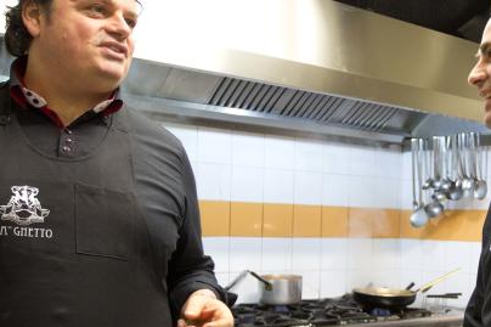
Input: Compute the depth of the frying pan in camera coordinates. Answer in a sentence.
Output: It's roughly 3.06 m from the lens.
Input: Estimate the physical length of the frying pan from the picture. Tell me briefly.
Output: Around 0.44 m, longest side.
